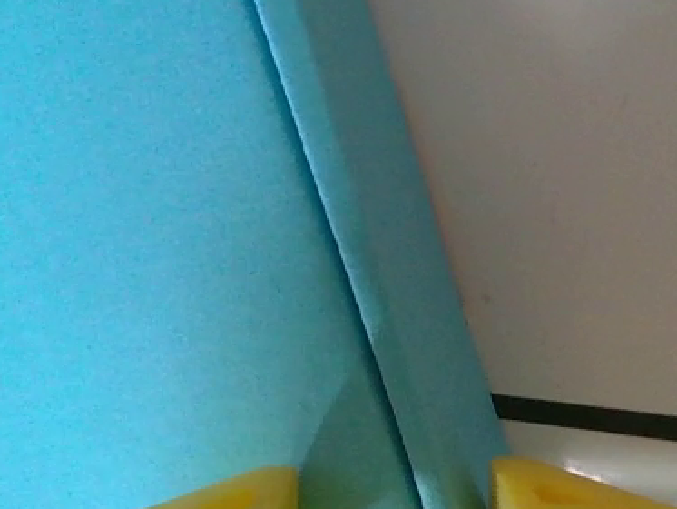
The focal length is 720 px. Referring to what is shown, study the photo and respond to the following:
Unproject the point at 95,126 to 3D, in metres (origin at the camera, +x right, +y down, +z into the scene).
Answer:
(-0.036, -0.019, 0.107)

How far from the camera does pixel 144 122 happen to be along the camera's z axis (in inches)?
4.04

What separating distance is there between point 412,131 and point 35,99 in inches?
2.28

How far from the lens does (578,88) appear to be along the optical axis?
0.096m

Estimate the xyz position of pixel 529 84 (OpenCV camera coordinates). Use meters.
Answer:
(0.027, -0.024, 0.098)

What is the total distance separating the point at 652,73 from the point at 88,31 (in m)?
0.079

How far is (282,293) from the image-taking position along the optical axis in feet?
0.313

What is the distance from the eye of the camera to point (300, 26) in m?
0.089

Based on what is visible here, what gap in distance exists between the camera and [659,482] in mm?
103

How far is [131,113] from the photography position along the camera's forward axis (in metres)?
0.103

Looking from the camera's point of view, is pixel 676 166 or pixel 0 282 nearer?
pixel 676 166

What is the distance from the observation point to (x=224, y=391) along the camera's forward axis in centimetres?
10.2

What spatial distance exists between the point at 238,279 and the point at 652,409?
6.1 centimetres

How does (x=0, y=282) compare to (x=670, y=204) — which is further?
(x=0, y=282)

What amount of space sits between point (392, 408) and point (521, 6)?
0.186ft

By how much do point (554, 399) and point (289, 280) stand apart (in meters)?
0.044

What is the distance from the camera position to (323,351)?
0.093m

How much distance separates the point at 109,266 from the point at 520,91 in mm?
65

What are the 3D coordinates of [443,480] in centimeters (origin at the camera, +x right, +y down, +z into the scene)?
(1.3, 2.8, 8.9)

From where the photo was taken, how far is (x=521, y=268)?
10.4cm
